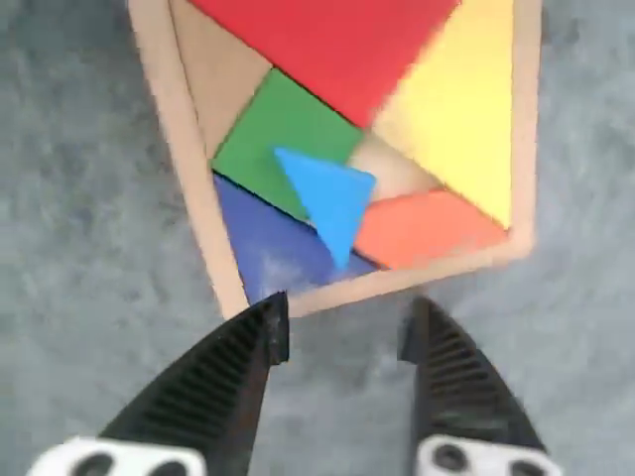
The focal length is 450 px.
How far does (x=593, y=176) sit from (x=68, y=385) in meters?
0.21

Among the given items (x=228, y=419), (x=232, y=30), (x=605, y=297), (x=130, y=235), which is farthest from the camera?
(x=605, y=297)

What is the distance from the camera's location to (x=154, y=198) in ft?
0.48

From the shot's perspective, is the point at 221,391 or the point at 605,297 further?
the point at 605,297

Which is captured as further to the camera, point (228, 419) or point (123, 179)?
point (123, 179)

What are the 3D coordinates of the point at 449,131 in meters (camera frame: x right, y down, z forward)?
(0.042, -0.036, 0.153)

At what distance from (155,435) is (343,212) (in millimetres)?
85

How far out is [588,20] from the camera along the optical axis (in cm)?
15.4

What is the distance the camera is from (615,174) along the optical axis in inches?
7.09

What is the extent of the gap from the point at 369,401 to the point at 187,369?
0.12 m

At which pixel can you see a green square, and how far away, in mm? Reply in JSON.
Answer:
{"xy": [274, 139], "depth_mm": 140}

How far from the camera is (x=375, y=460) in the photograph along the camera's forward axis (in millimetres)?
208

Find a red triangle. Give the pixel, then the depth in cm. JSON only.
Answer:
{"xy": [338, 39], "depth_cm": 13.4}

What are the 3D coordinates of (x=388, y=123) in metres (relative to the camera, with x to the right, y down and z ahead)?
(0.020, -0.038, 0.147)

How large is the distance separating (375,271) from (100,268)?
95 mm

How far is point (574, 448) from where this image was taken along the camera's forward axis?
0.23m

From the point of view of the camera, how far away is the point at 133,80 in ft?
0.44

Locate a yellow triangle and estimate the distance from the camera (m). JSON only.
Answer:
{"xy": [467, 129], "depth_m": 0.154}

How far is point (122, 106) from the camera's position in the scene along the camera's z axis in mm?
136

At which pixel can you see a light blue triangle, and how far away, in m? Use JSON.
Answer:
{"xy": [328, 193], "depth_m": 0.141}

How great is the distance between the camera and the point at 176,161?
5.42 inches
